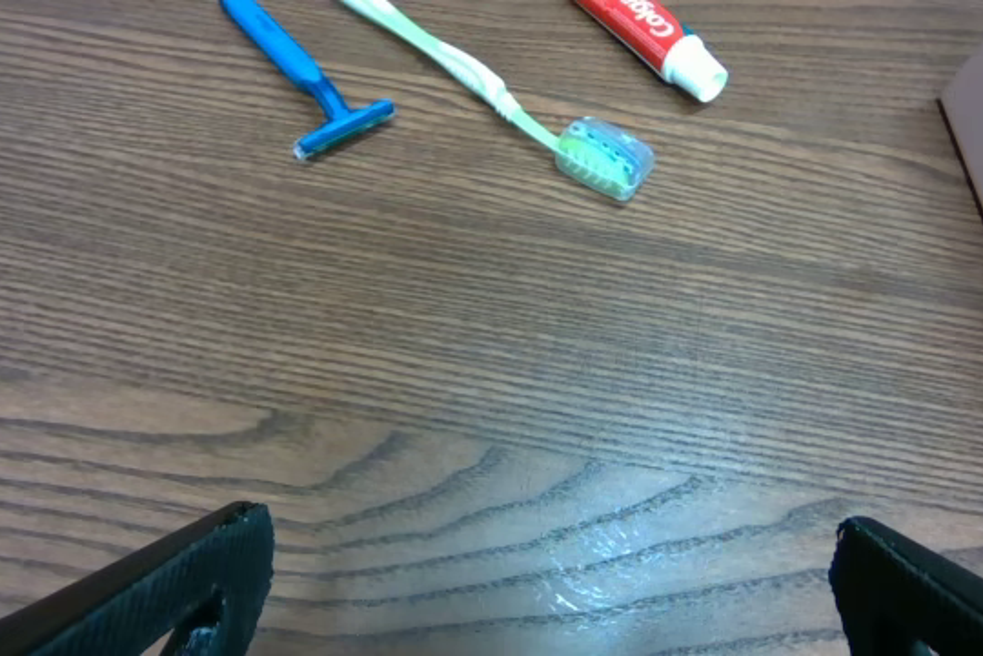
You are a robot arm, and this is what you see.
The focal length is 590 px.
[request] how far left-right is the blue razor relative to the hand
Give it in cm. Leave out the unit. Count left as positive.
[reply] 7.8
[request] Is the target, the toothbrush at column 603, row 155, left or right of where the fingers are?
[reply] right
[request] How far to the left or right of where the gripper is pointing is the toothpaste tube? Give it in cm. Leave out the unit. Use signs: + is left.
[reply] -5.8
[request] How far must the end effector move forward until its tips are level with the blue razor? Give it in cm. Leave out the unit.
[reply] 17.0
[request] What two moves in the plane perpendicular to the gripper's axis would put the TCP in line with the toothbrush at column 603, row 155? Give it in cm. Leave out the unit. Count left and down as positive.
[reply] -2.1, -3.2
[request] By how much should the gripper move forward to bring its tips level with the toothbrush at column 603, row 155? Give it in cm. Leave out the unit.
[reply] 16.5
